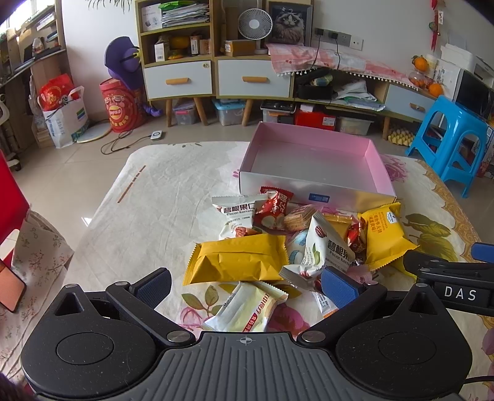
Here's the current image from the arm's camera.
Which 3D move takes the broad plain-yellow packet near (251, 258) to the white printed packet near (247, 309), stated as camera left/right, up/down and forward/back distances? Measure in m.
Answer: left 0.003 meters, down 0.054 meters and back 0.009 meters
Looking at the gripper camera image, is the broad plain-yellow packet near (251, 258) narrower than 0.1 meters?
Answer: yes
